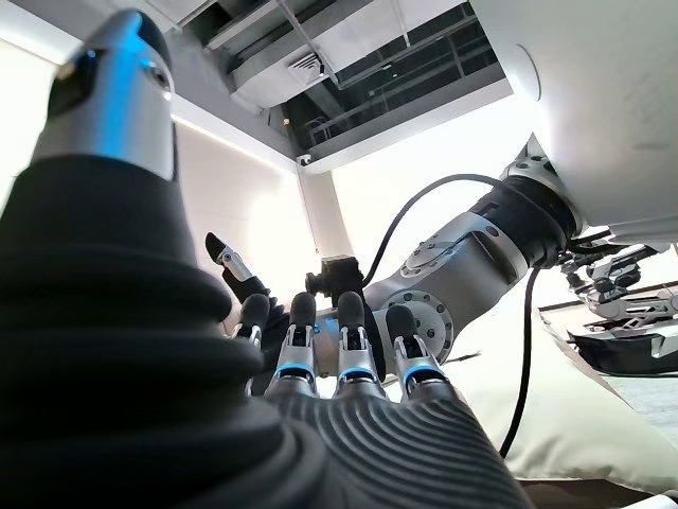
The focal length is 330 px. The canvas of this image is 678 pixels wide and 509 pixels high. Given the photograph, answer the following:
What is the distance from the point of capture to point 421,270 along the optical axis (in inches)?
8.97

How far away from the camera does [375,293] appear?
23.3cm

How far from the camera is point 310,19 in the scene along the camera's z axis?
126.75 inches

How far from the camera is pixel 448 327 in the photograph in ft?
0.701

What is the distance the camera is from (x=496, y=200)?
25.5 cm

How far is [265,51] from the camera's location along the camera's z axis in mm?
3383

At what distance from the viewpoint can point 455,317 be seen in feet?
0.706

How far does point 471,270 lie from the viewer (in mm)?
217
